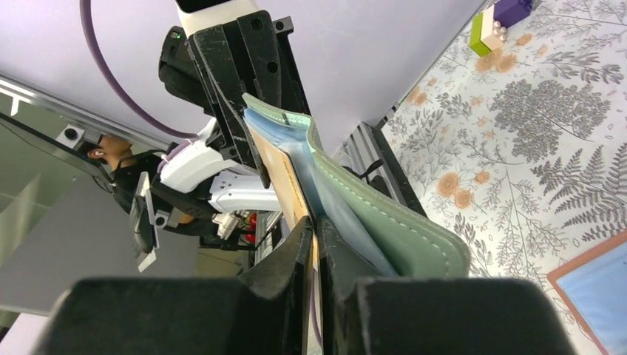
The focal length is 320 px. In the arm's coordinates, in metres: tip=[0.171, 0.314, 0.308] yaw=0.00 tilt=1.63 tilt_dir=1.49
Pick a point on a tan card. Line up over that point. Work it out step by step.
Tan card: at (283, 174)
Spot straight below the gripper: (616, 345)
Gap right in the picture: about 0.007 m (as if seen from straight overhead; perspective puts the point's pixel left of the landing spot)
Gap up in the picture: about 0.013 m
Picture right, in the arm's axes = (cos(yaw), sin(yaw)) = (cos(0.00), sin(0.00)) = (1.000, 0.000)
Picture up, in the arm's axes = (-sin(yaw), cos(yaw)) = (0.000, 1.000)
Move = gap right * picture right + gap up * picture up = 0.007 * (1.000, 0.000) + 0.013 * (0.000, 1.000) = (0.007, 0.013) m
Goal = tip + move = (0.171, 0.314) + (0.007, 0.013) = (0.178, 0.327) m
Distance to move = sqrt(0.007^2 + 0.013^2) = 0.015 m
Lined up to begin with (within 0.02 m)? 0.015 < 0.02, so yes
